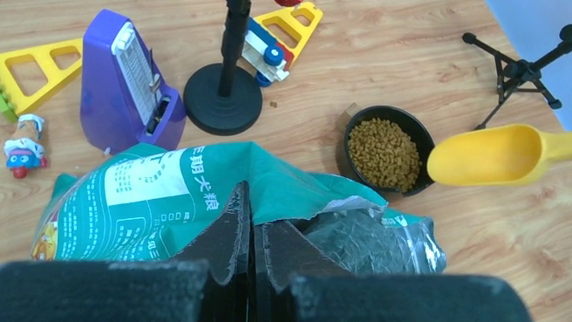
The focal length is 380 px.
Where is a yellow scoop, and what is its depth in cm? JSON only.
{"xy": [504, 155], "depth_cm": 36.9}
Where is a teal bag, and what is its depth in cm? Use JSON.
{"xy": [127, 212], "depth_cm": 18.0}
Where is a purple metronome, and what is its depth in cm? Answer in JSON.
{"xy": [132, 109], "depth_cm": 38.6}
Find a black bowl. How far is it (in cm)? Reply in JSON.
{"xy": [378, 112], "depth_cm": 51.3}
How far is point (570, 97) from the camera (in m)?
0.636
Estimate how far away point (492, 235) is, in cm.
52.0
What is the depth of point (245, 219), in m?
0.105
